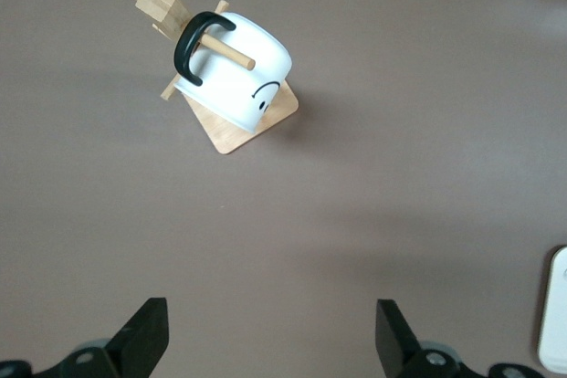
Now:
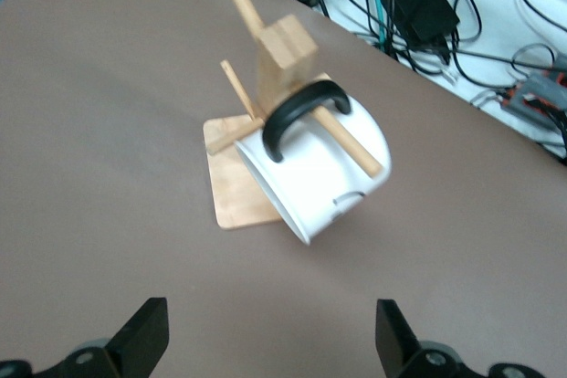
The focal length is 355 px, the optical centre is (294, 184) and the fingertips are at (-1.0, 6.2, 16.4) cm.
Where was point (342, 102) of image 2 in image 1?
[224, 23]
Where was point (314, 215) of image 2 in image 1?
[246, 114]
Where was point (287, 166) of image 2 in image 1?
[207, 86]
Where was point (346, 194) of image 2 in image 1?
[261, 87]
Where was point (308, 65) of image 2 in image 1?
[183, 8]
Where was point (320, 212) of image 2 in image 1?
[248, 109]
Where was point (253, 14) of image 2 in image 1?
out of view
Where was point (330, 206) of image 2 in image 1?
[254, 101]
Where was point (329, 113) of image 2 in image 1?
[210, 36]
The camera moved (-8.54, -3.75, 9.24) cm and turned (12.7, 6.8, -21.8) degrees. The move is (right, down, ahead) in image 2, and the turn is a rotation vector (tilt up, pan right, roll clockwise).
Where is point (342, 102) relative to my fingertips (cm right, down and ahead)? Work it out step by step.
In image 1: (224, 23)
Lens distortion: small
With the camera's turn undone = (224, 23) rotated by (-12.7, -6.8, 21.8) degrees = (235, 86)
Shift in x = 235 − 342 = -107 px
Pixels from centre = 235 − 294 = -59 px
Depth = (focal length × move right − pixels from centre × move ahead) / shift = (355 × (-8.54) − (-59) × 9.24) / (-107) = (-3031.7 − (-545.16)) / (-107) = -2486.54 / (-107) = 23.2 cm
Right of the camera = (x − centre x) × depth / focal length = (342 − 294) × 23.2 / 355 = 3.1 cm
Down from the camera = (y − centre y) × depth / focal length = (102 − 184) × 23.2 / 355 = -5.4 cm
Offset = (right, down, depth) − fingertips = (3.1, -5.4, 23.2) − (-1.0, 6.2, 16.4) = (4.1, -11.6, 6.8) cm
Between the fingers? no
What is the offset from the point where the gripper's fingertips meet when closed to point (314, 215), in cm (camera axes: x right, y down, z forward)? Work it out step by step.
In image 1: (246, 114)
Lens distortion: small
With the camera's turn undone = (246, 114) rotated by (-12.7, -6.8, 21.8) degrees = (220, 171)
Shift in x = 220 − 314 = -94 px
Pixels from centre = 220 − 294 = -74 px
Depth = (focal length × move right − pixels from centre × move ahead) / shift = (355 × (-8.54) − (-74) × 9.24) / (-94) = (-3031.7 − (-683.76)) / (-94) = -2347.94 / (-94) = 25.0 cm
Right of the camera = (x − centre x) × depth / focal length = (314 − 294) × 25.0 / 355 = 1.4 cm
Down from the camera = (y − centre y) × depth / focal length = (215 − 184) × 25.0 / 355 = 2.2 cm
Offset = (right, down, depth) − fingertips = (1.4, 2.2, 25.0) − (-1.0, 6.2, 16.4) = (2.4, -4.0, 8.6) cm
Between the fingers? no
